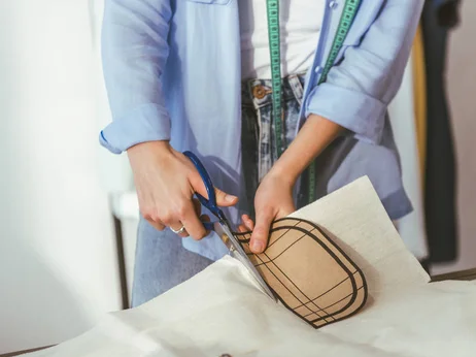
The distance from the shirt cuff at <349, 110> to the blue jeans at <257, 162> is 0.19m.
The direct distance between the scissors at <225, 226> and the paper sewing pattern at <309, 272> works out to 0.13m.
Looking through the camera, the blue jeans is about 2.04m away.
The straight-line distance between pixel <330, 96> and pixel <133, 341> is 0.57m.
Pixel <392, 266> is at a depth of 1.74m.
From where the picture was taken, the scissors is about 1.70m away.
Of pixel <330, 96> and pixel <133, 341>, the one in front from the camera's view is pixel <133, 341>.
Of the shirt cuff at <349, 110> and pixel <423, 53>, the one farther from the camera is pixel <423, 53>.
